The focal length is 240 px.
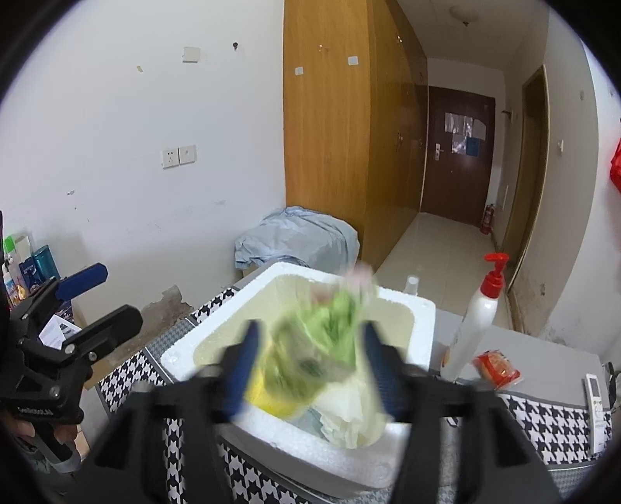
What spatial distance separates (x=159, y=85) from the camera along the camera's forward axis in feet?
2.12

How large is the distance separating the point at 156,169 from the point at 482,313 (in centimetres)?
115.1

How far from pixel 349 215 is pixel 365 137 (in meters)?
0.48

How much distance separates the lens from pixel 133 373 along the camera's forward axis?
28.1 centimetres

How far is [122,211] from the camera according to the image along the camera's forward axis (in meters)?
0.74

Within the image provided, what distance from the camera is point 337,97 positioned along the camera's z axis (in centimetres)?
109.5

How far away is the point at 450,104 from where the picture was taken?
241.6 centimetres

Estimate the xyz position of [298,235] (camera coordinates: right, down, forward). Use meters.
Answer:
(-0.067, -0.158, 1.298)

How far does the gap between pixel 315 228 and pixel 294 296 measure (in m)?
1.12

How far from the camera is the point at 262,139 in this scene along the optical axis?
1.26 meters

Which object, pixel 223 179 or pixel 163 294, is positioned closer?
pixel 163 294

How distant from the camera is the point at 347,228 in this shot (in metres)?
1.37

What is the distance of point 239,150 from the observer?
1.16 meters

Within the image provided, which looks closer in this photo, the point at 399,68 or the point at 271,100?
the point at 271,100

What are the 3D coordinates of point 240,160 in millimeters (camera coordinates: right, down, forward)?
(-387, -571, 1190)

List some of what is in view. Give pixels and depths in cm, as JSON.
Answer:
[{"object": "white foam box", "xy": [186, 353], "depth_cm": 15.3}]

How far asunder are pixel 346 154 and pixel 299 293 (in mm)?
1198

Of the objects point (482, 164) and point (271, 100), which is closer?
point (271, 100)
